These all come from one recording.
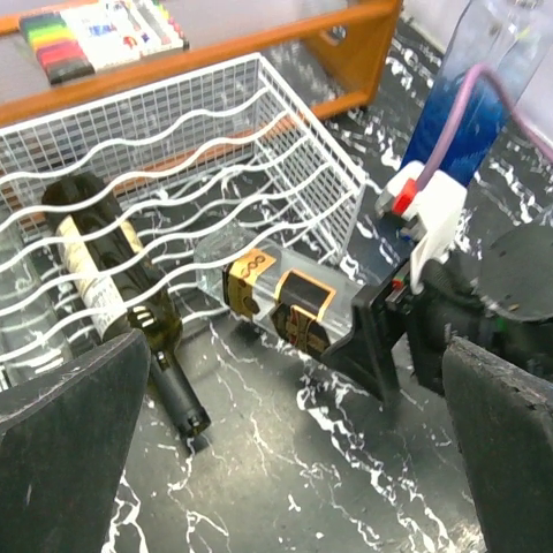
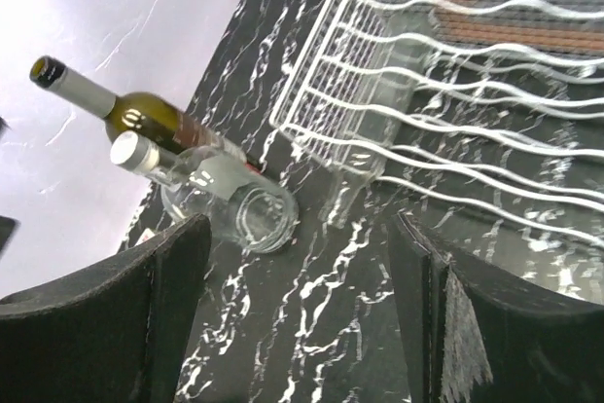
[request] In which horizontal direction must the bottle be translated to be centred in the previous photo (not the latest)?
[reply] right
